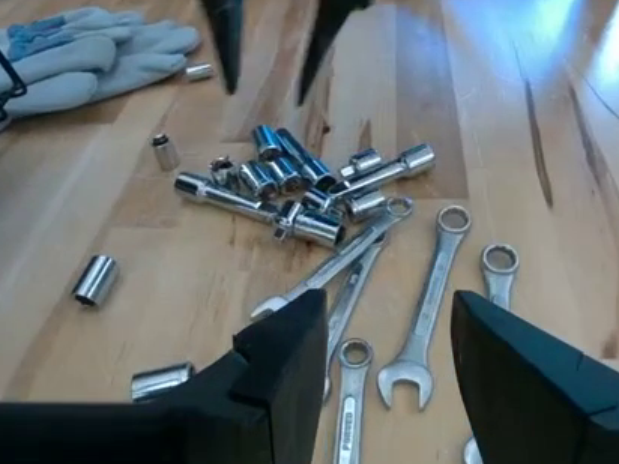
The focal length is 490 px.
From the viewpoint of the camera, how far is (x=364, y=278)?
258 mm

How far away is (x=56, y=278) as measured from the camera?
0.288 metres

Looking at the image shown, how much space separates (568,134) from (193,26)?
366mm

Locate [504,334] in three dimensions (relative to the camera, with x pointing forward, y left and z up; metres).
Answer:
(0.080, -0.033, -0.017)

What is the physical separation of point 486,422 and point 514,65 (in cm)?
37.0

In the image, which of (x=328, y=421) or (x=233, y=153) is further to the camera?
(x=233, y=153)

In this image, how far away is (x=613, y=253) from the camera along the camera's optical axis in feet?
0.826

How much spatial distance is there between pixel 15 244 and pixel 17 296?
0.045 metres

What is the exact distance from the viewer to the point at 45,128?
0.393 meters

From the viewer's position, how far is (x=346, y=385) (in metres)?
0.221

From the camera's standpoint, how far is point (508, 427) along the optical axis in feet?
0.244

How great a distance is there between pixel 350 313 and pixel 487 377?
0.166 meters

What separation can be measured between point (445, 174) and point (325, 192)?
79 millimetres

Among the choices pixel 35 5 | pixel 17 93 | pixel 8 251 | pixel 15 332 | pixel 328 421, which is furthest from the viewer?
pixel 35 5

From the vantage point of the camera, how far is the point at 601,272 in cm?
24.5

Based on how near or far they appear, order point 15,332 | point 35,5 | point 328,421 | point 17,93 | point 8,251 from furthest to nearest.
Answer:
point 35,5, point 17,93, point 8,251, point 15,332, point 328,421

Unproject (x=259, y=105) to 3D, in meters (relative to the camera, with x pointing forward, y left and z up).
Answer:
(0.383, 0.039, 0.099)

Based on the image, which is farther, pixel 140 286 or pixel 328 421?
pixel 140 286

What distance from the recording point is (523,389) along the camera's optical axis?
0.069 meters

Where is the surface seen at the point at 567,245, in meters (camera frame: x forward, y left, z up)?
(0.259, -0.141, -0.007)

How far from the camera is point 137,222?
0.311m

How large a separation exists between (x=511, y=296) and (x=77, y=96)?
1.138ft

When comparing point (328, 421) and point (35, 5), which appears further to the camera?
point (35, 5)
